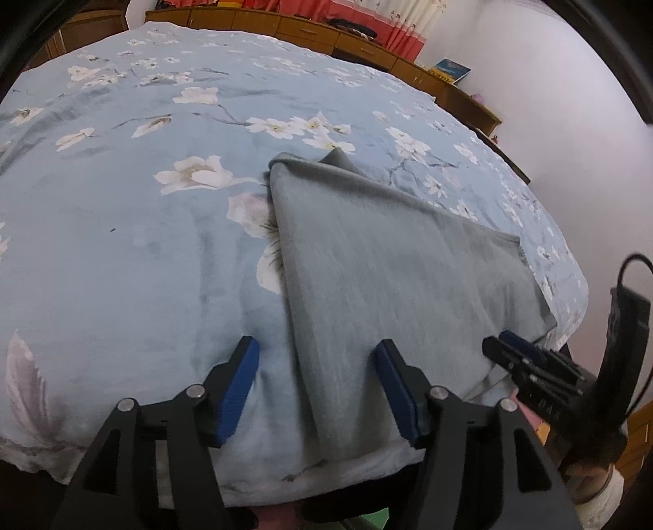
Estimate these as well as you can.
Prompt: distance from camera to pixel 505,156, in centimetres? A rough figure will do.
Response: 129 cm

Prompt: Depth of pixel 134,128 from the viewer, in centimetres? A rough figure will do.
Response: 18 cm

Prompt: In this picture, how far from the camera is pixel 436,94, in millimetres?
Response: 1722 mm

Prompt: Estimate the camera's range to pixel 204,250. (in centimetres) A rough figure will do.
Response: 13 cm

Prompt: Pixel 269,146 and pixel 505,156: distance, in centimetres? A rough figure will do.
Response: 197 cm

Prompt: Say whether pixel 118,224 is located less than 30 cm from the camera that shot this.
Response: yes

